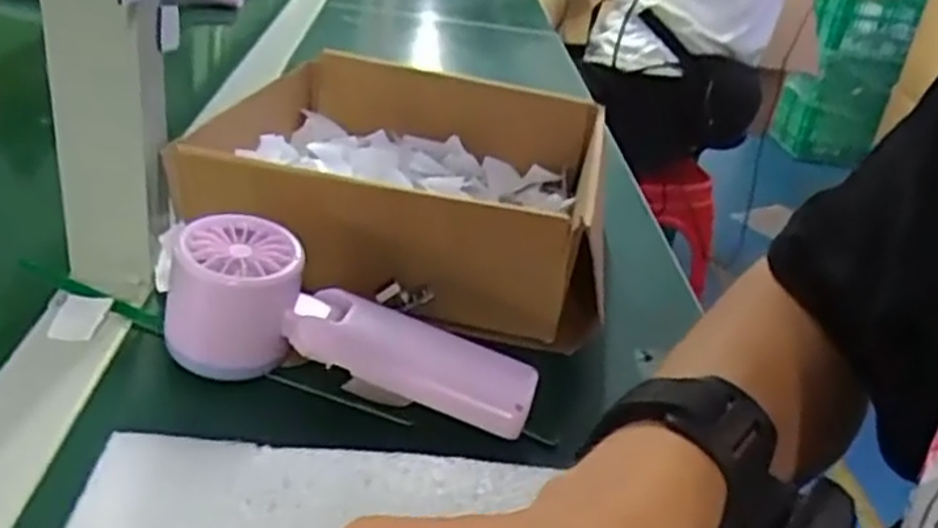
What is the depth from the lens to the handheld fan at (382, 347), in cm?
37.1
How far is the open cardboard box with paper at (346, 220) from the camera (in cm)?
51.0
